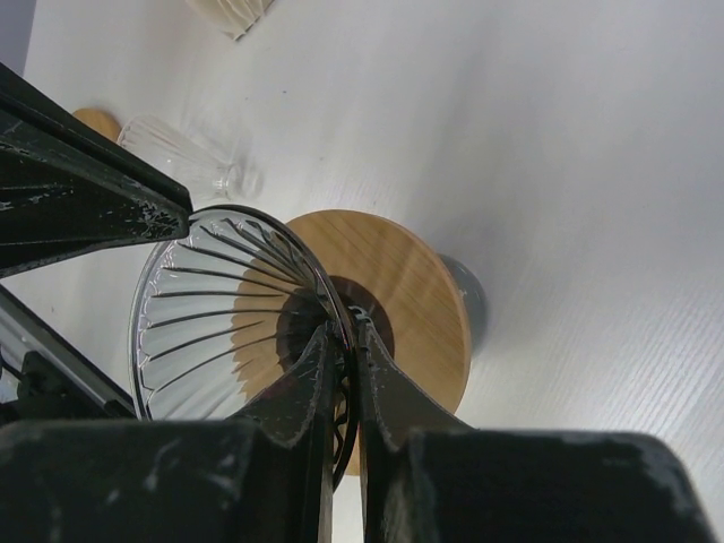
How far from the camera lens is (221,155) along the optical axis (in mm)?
406

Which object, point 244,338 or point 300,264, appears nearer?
point 300,264

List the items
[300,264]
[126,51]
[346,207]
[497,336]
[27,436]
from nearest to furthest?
[27,436] < [300,264] < [497,336] < [346,207] < [126,51]

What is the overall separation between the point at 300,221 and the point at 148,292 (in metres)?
0.070

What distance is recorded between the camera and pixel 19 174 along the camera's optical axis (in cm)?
12.0

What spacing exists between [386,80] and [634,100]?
0.165 meters

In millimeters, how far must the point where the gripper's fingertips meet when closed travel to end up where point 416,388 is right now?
59

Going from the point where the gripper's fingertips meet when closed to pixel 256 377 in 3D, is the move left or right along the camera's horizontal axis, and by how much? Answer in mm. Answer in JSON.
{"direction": "left", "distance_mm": 45}

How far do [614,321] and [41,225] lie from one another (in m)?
0.292

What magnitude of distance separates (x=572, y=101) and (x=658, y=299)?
13.2 cm

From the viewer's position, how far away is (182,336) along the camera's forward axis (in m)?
0.187

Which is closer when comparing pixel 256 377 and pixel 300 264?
pixel 300 264

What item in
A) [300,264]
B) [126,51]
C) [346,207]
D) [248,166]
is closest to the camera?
[300,264]

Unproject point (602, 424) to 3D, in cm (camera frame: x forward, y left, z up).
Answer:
(27.8, -15.2, -9.5)

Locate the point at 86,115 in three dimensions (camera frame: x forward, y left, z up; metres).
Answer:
(0.478, 0.301, 0.174)

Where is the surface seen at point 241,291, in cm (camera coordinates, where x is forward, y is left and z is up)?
(19.2, 5.2, -0.7)

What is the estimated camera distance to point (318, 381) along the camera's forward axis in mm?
94

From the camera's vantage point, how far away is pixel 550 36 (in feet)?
0.917

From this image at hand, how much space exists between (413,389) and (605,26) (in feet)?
0.926

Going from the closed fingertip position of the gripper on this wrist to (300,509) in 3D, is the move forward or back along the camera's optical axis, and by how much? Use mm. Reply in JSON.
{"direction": "back", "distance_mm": 101}

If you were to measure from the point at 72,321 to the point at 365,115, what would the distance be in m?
0.432

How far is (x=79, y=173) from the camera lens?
0.125 metres

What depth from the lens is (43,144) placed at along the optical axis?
117mm

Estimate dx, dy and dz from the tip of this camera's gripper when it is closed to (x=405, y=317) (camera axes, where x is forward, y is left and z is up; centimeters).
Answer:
(3.4, -2.2, 0.3)

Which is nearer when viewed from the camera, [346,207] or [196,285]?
[196,285]

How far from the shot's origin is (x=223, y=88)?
1.315 ft

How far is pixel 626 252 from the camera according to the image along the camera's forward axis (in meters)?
0.267
